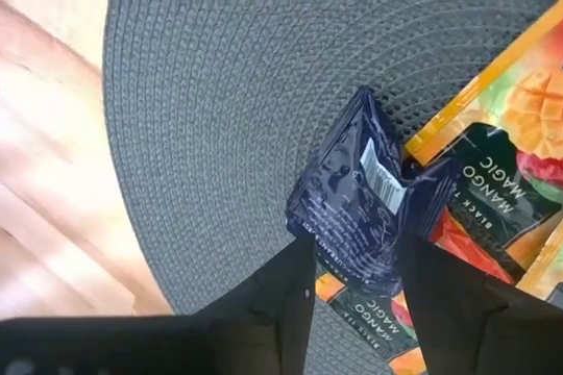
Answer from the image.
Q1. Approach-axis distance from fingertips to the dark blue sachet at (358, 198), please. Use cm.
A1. 2.6 centimeters

